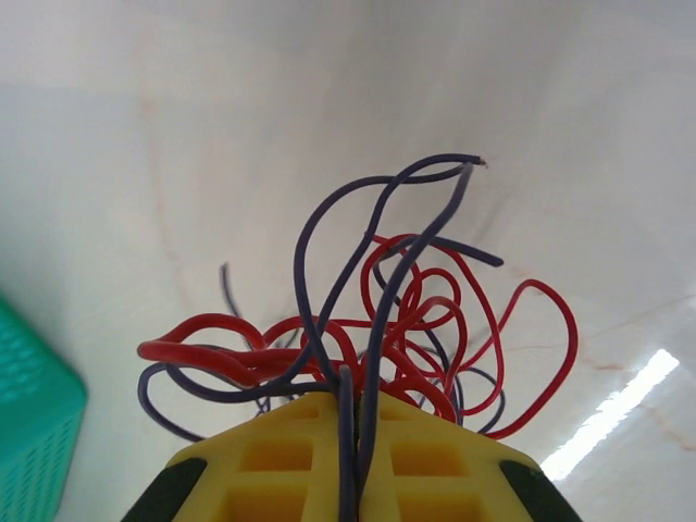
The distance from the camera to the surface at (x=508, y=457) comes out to 65 mm.
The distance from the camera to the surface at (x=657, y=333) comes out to 147 mm.
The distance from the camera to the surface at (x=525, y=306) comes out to 164 mm.
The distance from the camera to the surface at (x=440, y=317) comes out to 180 mm.
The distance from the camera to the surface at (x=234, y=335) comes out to 245 mm.
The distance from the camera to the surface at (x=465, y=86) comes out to 155 mm.
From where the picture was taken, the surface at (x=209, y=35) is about 197 mm away.
